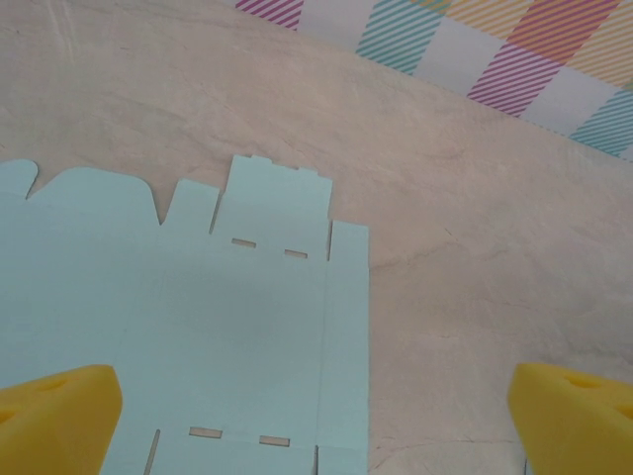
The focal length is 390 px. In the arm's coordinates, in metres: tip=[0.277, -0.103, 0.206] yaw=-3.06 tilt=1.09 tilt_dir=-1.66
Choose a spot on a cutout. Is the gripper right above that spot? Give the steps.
Cutout: pixel (264, 439)
Going straight down, the gripper lands at: (222, 460)
Offset right in the image ≈ 0.026 m
Offset up in the image ≈ 0.013 m
Image right, in the arm's axes = (cos(yaw), sin(yaw)) = (cos(-3.06), sin(-3.06)) = (-0.997, -0.082)
Image up, in the arm's axes = (-sin(yaw), cos(yaw)) = (0.082, -0.997)
Move = offset right * image right + offset up * image up = 0.026 * (-0.997, -0.082) + 0.013 * (0.082, -0.997) = (-0.025, -0.015) m
New position = tip + move = (0.277, -0.103) + (-0.025, -0.015) = (0.252, -0.118) m
Distance to move = sqrt((-0.025)^2 + (-0.015)^2) = 0.029 m
Lined up (within 0.02 m)? 0.029 >= 0.02, so no
